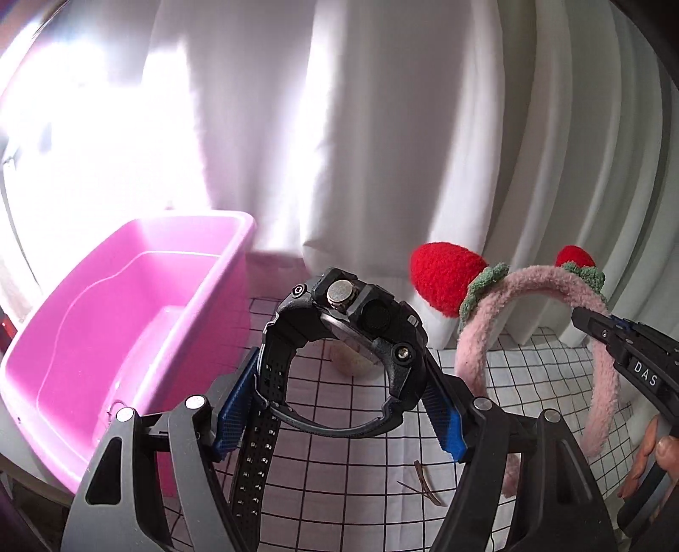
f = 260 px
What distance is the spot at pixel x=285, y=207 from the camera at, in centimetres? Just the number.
39.0

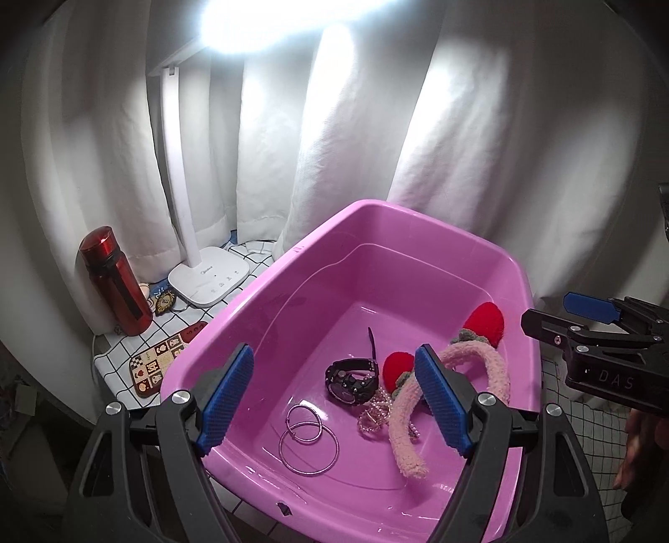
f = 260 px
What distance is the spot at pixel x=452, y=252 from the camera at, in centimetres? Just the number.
33.4

